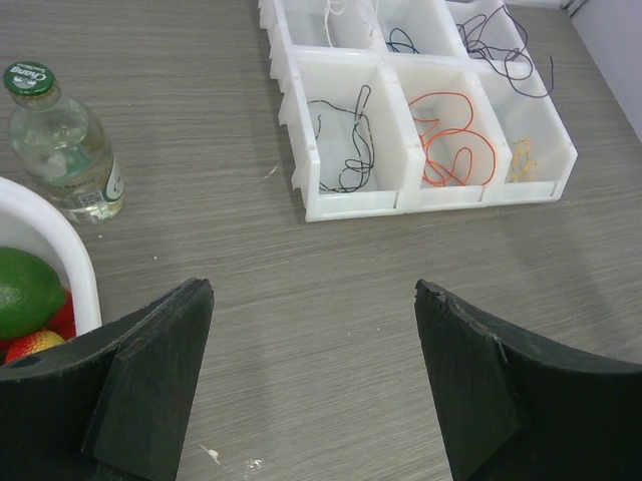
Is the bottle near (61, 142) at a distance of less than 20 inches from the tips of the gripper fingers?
Yes.
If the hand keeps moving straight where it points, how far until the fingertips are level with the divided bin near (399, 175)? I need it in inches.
10.1 inches.
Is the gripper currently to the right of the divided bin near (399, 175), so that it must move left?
No.
